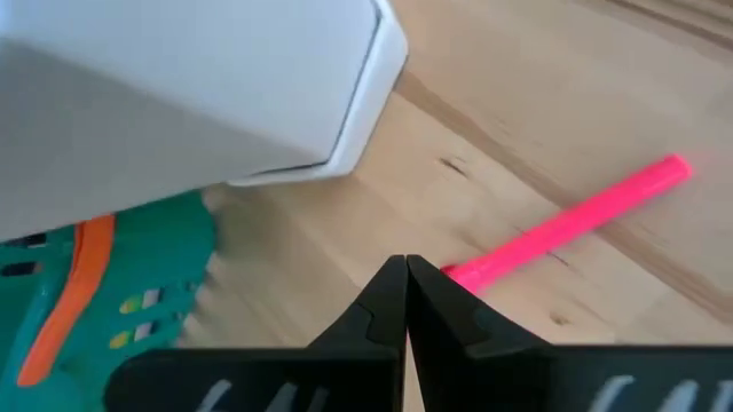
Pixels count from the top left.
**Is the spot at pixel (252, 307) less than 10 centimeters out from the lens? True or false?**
false

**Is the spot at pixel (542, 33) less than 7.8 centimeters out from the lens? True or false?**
false

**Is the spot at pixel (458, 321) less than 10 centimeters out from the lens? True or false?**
true

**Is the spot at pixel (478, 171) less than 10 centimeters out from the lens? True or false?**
false

